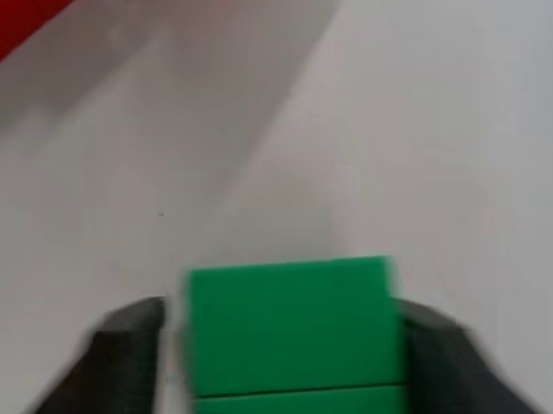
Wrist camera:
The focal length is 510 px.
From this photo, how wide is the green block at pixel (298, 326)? about 20mm
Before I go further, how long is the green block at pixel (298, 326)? about 34mm
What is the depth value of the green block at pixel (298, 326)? about 81mm
